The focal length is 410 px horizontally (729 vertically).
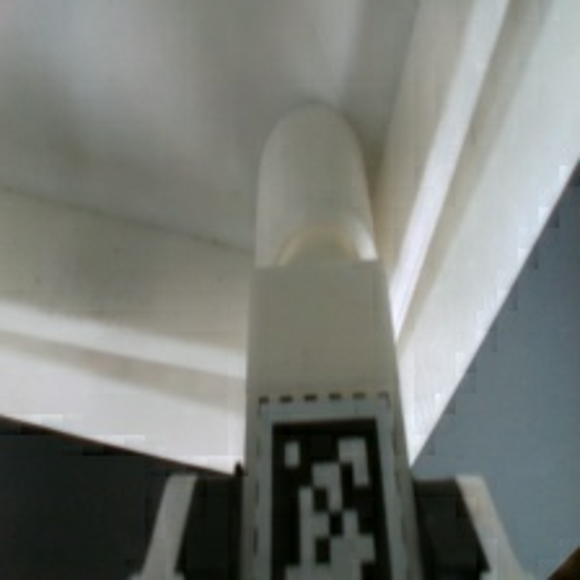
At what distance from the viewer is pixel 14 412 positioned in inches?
5.25

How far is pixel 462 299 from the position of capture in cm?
11.1

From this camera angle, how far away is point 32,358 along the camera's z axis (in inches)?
4.84

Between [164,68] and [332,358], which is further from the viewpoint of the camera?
[164,68]

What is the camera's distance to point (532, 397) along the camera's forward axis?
0.181m

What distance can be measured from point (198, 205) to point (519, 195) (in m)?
0.093

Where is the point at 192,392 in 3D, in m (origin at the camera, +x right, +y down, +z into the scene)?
(-0.033, 0.019, 0.133)

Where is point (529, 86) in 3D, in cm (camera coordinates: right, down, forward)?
(4.9, -2.3, 8.6)

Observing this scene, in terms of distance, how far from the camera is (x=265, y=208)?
0.115 m

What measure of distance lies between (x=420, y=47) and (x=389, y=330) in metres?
0.051

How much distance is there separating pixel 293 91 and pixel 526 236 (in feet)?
0.213

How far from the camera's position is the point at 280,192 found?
112mm

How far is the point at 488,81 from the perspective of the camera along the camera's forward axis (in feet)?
0.290

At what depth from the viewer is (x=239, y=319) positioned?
0.132 m

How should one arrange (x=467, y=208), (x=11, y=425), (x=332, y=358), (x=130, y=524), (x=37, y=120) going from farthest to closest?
(x=130, y=524) → (x=11, y=425) → (x=37, y=120) → (x=467, y=208) → (x=332, y=358)

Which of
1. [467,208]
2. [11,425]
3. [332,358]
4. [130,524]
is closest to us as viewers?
[332,358]

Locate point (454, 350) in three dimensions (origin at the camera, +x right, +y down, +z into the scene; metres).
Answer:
(0.047, 0.011, 0.120)

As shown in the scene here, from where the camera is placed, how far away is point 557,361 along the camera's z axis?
0.562 ft

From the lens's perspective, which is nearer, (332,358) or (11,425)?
(332,358)

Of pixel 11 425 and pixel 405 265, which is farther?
pixel 11 425

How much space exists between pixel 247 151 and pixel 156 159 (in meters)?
0.028

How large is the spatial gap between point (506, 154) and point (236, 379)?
0.273 ft

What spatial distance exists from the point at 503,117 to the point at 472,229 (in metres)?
0.018
